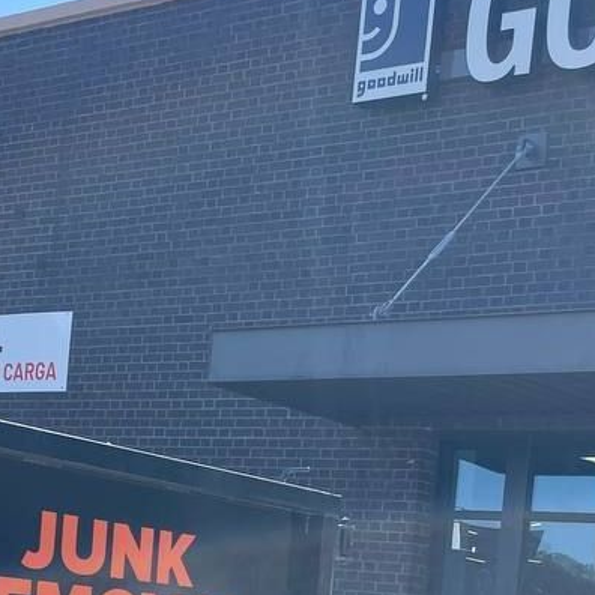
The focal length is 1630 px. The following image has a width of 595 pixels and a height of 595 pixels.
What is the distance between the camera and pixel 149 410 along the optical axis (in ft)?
43.9

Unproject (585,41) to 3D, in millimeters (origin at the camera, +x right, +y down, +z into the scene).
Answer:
(1984, -1760, 11301)

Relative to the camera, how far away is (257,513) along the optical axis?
474cm

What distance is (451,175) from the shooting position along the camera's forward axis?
1180 centimetres

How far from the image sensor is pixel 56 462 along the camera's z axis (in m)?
4.09

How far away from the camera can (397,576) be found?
1183 cm

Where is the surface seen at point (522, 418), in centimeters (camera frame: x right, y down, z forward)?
(157, 84, 1132)

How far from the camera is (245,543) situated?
4681 millimetres

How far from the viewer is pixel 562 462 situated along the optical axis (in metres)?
11.3

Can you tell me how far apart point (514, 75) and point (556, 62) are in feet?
1.16

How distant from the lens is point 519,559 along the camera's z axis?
11.5m

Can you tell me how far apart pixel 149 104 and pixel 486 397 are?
4.63 m

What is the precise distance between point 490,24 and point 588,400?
118 inches

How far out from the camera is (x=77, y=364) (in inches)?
550

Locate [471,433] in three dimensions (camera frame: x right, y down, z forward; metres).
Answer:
(1.26, 0.99, 11.76)
